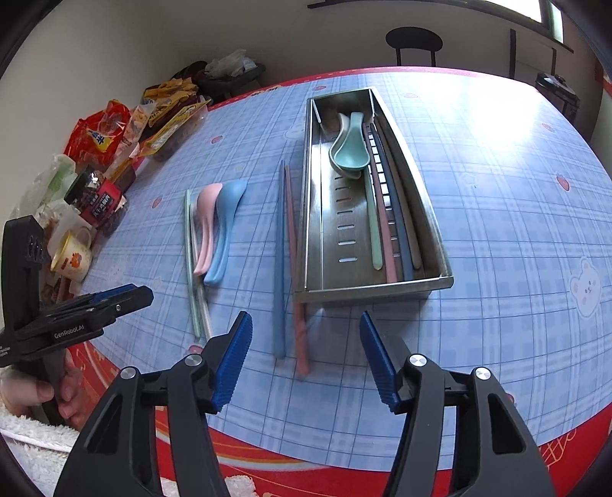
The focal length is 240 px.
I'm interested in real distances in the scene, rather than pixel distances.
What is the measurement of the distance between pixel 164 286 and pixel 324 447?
0.233 metres

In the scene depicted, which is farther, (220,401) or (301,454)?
(301,454)

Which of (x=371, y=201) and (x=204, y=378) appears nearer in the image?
(x=204, y=378)

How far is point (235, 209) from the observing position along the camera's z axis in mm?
248

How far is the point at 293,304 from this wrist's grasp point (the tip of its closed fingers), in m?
0.053

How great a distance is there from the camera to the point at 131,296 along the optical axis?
15.5 cm

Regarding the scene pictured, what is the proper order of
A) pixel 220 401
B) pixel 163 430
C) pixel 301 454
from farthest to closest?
pixel 163 430 → pixel 301 454 → pixel 220 401

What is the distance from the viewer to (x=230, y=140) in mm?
361

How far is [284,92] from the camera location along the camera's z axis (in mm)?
413

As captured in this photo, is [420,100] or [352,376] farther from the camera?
[420,100]

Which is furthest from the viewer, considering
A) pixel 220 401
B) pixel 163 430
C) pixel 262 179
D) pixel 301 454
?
pixel 262 179

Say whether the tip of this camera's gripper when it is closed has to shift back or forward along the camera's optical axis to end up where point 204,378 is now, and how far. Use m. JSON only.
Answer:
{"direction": "back", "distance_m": 0.060}

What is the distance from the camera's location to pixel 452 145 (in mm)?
215

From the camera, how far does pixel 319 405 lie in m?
0.139

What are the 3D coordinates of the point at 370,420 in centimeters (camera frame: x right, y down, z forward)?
(4.4, 11.1, 12.4)

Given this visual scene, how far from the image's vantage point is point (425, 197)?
5.83 inches

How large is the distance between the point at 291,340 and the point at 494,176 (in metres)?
0.259

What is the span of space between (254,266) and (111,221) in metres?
0.378

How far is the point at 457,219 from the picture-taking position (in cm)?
17.3

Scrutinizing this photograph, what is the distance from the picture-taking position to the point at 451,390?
0.194ft

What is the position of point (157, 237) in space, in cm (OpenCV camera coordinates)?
(-21.3, -2.5, 29.2)

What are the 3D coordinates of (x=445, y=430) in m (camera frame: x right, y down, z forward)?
(0.094, 0.118, 0.102)

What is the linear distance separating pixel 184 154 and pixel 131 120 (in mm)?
536

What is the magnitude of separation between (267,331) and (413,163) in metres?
0.180

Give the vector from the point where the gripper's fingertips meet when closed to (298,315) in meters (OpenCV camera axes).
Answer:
(-0.006, 0.010, 0.045)

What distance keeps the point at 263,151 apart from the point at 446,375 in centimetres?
32.6

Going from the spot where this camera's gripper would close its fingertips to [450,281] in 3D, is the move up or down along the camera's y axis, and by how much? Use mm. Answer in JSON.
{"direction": "up", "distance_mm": 21}
